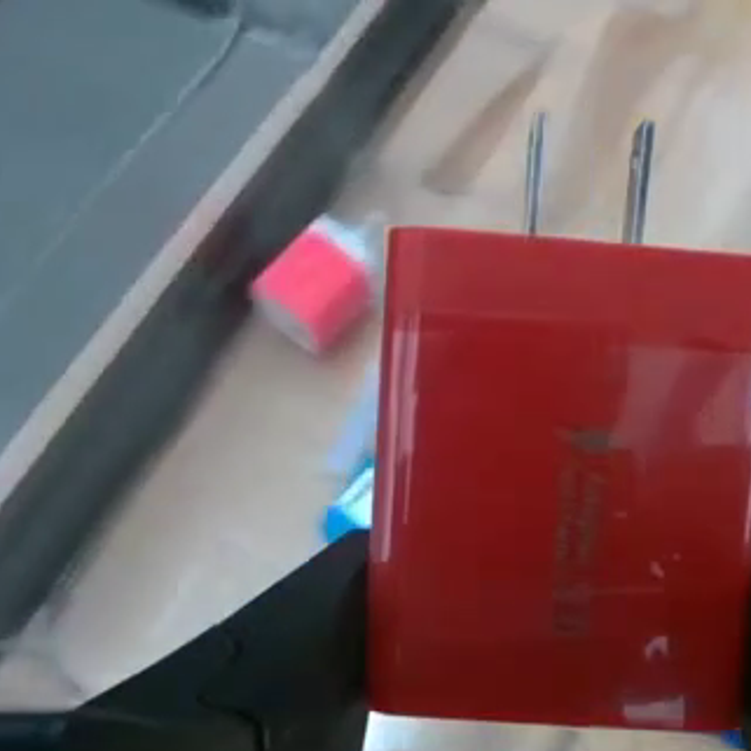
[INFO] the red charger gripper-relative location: 0mm to the right; 23mm up; 20mm back
